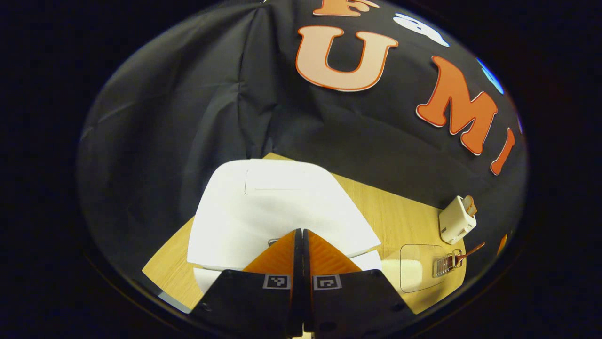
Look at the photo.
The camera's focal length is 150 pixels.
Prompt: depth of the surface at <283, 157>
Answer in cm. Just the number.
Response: 64.8

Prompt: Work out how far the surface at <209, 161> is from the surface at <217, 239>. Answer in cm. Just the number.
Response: 56.7

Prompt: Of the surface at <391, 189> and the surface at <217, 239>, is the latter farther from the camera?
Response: No

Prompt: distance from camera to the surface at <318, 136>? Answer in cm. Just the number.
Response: 51.8

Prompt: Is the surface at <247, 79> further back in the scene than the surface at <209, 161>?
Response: No

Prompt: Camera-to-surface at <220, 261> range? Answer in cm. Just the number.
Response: 11.4

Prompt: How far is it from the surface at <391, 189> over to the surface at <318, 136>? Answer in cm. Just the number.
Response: 39.1

